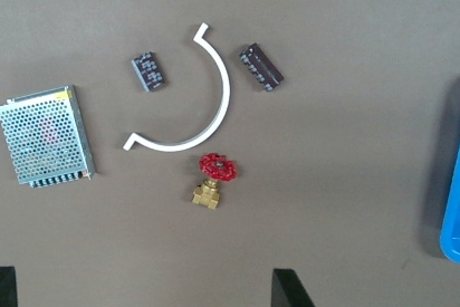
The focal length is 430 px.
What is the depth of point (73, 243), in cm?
64.1
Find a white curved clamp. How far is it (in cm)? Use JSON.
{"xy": [203, 135], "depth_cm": 58.1}
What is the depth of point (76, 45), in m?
0.592
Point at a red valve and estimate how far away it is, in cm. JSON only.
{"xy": [216, 165], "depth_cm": 57.7}
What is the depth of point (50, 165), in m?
0.589
